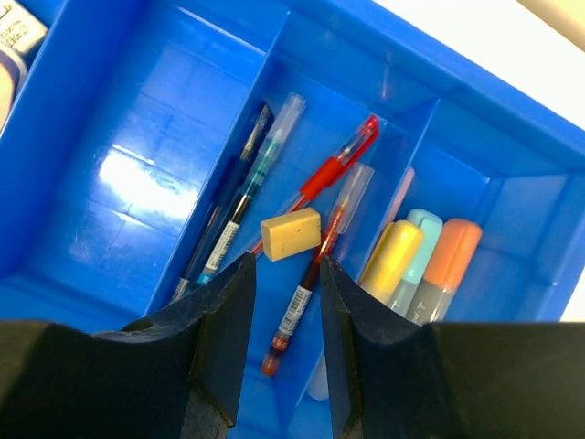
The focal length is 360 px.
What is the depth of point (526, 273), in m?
0.183
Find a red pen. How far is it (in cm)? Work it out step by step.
Pixel: (358, 178)
Endpoints: (267, 374), (364, 165)
Apparent size = √((364 - 267)² + (374 - 165)²) = 230 px
Actual size ≈ 13.8 cm
Distance from the camera = focal length × actual size / apparent size = 360 × 13.8 / 230 = 21.6 cm
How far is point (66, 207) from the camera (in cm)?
20.0
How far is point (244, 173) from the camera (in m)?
0.204
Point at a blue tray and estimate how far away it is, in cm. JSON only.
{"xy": [143, 91], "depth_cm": 20.2}
